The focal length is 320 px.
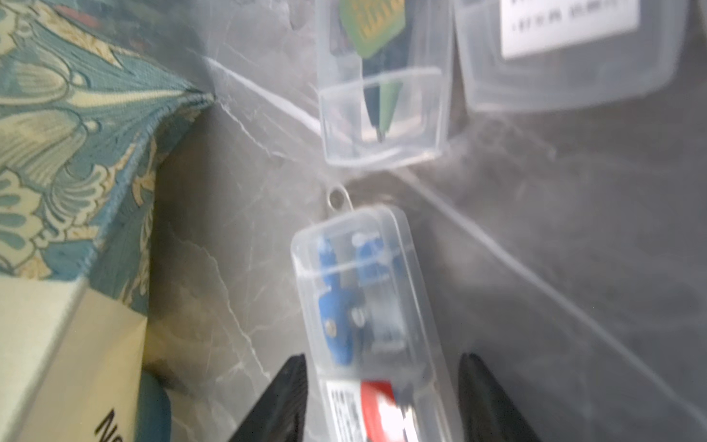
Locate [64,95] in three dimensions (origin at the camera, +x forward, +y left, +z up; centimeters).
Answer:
(14.0, 12.2, 5.0)

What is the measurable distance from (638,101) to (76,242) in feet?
0.592

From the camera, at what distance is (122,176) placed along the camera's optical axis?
0.138 metres

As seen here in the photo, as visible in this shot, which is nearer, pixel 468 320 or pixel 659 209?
pixel 659 209

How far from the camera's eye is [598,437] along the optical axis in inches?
3.10

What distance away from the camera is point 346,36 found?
0.330 ft

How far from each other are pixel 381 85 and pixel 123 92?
12.5 cm

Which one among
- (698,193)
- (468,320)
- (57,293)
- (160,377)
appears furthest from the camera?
(160,377)

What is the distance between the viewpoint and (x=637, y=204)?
0.069 meters

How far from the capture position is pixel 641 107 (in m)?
0.067

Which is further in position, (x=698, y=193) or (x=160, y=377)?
(x=160, y=377)

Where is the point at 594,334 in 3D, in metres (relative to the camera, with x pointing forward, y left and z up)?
(0.077, -0.058, -0.025)

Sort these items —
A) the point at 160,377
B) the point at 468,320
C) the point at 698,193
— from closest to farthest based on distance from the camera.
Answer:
the point at 698,193, the point at 468,320, the point at 160,377

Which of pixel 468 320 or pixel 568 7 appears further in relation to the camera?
pixel 468 320

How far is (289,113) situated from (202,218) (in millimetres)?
82

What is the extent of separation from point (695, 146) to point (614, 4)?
0.107 feet

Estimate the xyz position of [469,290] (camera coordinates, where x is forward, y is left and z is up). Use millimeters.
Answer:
(94, -34, -18)

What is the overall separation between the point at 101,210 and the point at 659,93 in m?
0.180

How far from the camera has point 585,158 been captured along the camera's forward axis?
0.074 m

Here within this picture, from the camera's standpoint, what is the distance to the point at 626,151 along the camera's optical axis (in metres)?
0.069

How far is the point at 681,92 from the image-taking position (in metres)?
0.062

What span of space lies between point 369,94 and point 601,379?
0.091 meters

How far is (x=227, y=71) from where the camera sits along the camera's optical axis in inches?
6.13
